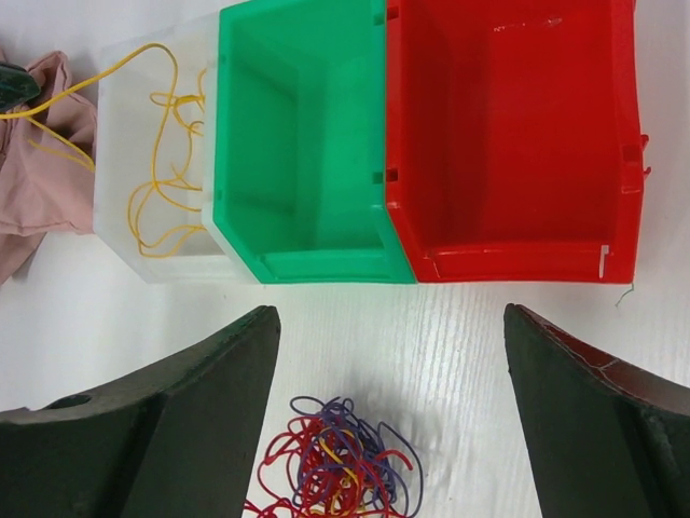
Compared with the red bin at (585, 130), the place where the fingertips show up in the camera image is lower.
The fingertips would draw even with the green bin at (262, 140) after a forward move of 18.8cm.
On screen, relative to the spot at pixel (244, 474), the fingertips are higher.
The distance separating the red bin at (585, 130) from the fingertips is 20.0cm.
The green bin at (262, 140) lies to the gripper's left.
